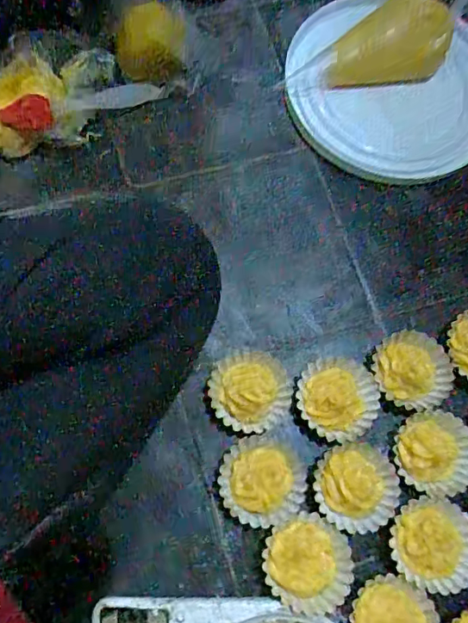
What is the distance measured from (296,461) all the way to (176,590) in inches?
5.74

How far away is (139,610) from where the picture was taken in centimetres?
38.5

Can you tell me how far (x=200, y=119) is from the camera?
55.3 centimetres

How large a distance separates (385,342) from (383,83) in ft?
0.964

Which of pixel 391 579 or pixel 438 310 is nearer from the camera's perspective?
pixel 391 579

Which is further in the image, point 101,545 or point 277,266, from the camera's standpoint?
point 277,266

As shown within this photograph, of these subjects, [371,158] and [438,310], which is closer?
[438,310]

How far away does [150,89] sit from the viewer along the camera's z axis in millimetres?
534

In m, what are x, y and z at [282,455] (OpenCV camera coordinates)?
(0.042, 0.126, 0.425)

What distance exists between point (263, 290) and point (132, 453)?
7.83 inches

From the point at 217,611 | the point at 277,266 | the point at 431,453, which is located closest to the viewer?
the point at 217,611

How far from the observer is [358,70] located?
0.536m

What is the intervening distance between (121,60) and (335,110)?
0.810 ft

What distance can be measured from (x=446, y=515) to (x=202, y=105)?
1.589 feet

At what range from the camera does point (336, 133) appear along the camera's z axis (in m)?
0.542

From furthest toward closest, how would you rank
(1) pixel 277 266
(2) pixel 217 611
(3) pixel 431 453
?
(1) pixel 277 266, (3) pixel 431 453, (2) pixel 217 611

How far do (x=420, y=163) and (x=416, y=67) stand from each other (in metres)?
0.105

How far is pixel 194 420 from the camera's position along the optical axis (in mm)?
434

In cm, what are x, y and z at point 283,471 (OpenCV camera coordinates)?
(4.3, 13.9, 42.0)

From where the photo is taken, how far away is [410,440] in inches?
17.28

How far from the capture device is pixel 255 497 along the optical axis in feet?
1.356

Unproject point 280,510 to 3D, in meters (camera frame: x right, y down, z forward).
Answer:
(0.039, 0.170, 0.413)

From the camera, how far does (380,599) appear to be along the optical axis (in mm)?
403
